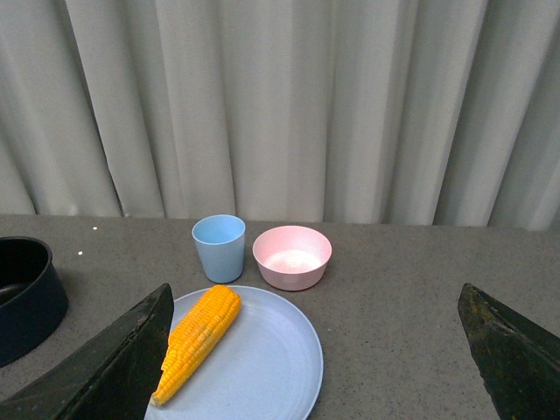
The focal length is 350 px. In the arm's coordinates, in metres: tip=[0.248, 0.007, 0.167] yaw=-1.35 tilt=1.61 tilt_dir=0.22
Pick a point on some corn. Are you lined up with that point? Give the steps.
Corn: at (199, 332)
Where the gripper would land, going straight down: below the image
Offset right in the image ≈ -0.104 m
Offset up in the image ≈ 0.201 m
Image right, in the arm's axes = (cos(yaw), sin(yaw)) = (cos(-1.35), sin(-1.35)) = (0.219, -0.976)
Image up, in the arm's axes = (-sin(yaw), cos(yaw)) = (0.976, 0.219)
Move = offset right * image right + offset up * image up = -0.104 * (0.219, -0.976) + 0.201 * (0.976, 0.219) = (0.173, 0.146) m
New position = tip + move = (0.248, 0.007) + (0.173, 0.146) = (0.421, 0.153) m
Distance to move = sqrt(0.173^2 + 0.146^2) = 0.226 m
Lined up (within 0.02 m)? 0.226 >= 0.02, so no
